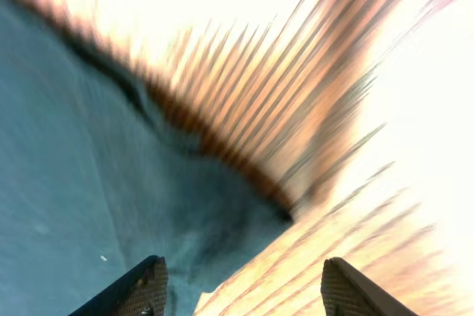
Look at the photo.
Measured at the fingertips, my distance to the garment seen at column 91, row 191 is 74 mm.
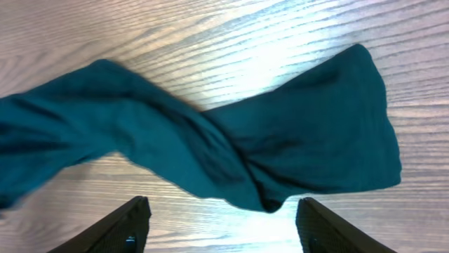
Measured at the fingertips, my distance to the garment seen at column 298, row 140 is 188 mm.
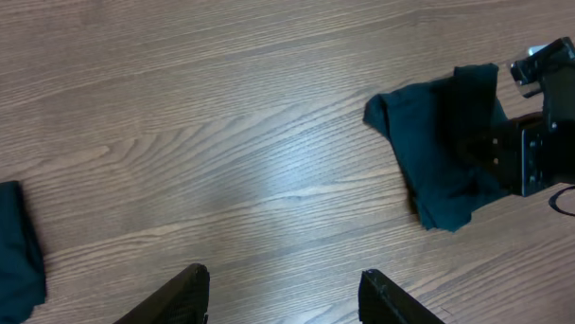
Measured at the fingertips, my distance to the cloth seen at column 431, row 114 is 436 mm.
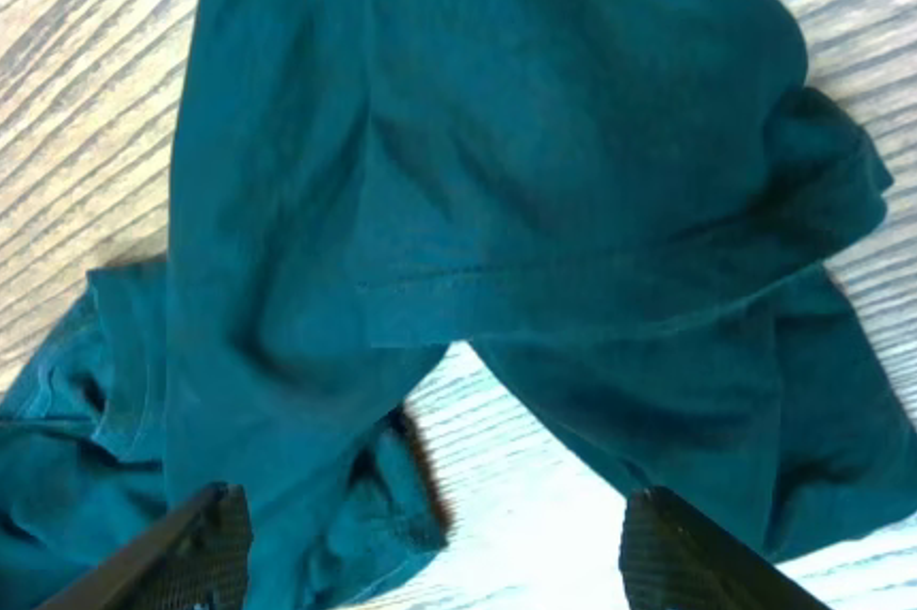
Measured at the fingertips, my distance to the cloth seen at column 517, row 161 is 143 mm.
